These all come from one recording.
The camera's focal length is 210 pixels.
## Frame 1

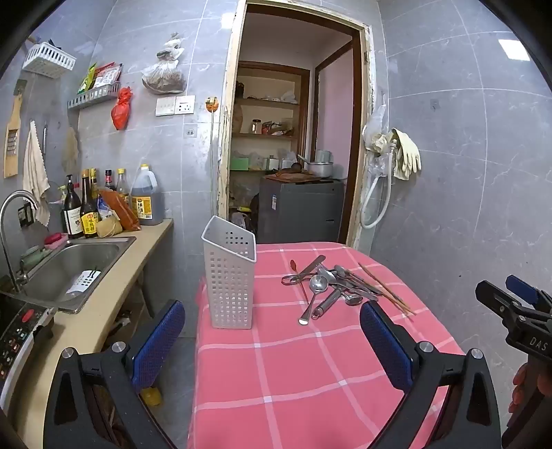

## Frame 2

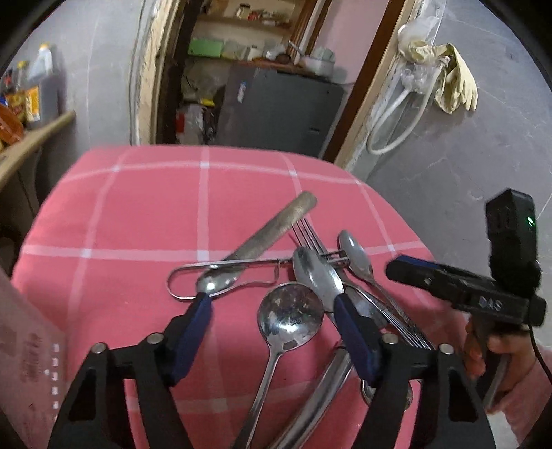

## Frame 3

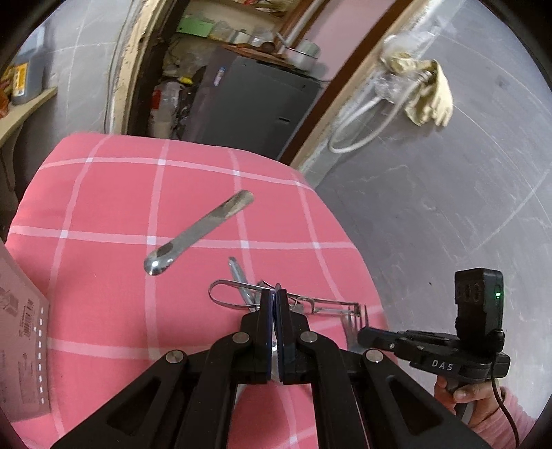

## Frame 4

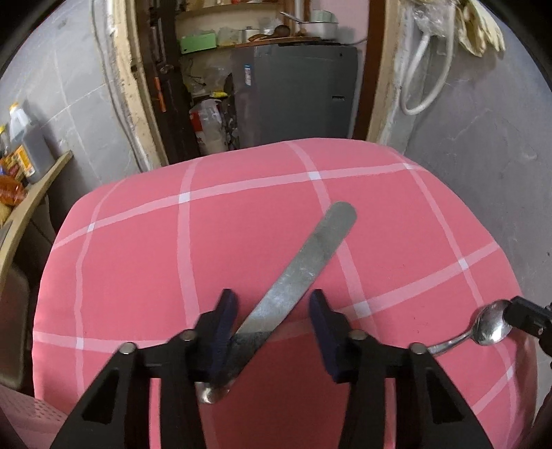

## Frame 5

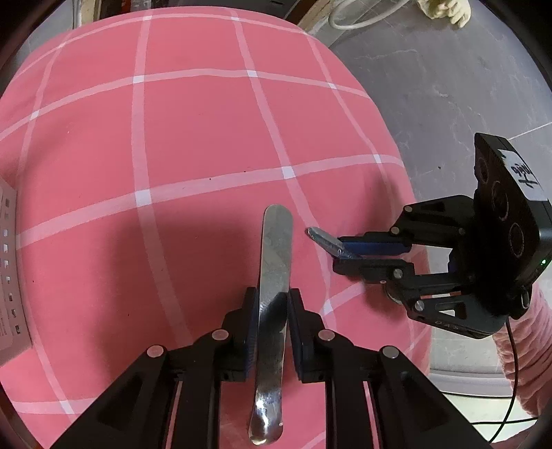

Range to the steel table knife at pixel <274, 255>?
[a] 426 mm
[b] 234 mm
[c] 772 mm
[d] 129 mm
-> d
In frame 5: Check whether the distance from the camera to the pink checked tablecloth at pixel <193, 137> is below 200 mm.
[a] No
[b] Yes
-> b
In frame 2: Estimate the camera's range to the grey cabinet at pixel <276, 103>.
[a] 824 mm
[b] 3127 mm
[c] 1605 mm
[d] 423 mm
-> a
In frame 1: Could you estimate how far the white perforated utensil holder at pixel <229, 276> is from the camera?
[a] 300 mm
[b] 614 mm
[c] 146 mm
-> a
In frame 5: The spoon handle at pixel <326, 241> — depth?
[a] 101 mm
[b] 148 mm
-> b
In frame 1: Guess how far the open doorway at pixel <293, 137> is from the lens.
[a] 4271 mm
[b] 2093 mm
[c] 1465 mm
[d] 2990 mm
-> b
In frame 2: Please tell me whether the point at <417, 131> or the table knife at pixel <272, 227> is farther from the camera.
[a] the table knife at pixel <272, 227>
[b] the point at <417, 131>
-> b
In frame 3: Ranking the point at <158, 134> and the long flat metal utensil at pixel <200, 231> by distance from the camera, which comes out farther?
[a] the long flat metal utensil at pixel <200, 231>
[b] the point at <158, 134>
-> b
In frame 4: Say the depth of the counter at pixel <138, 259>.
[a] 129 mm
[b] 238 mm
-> a
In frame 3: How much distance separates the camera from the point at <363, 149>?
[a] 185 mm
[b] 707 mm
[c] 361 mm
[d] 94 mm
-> b
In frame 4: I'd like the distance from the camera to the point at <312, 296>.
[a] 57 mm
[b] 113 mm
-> b
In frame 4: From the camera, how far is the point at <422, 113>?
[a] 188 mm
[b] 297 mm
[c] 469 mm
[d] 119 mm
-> c
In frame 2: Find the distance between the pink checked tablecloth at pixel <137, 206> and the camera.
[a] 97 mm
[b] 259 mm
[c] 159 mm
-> c
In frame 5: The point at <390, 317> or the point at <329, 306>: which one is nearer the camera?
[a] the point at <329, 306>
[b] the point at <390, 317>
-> a
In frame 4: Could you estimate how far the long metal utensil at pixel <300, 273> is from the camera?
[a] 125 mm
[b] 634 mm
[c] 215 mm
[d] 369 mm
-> a
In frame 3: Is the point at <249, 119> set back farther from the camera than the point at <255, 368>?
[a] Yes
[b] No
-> a
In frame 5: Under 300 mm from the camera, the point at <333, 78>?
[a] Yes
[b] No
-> a
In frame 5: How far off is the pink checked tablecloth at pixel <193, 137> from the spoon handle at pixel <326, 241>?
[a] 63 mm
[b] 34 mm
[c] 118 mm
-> c
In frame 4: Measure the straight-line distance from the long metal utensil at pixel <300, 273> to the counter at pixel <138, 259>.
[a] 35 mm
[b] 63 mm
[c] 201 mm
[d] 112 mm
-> d
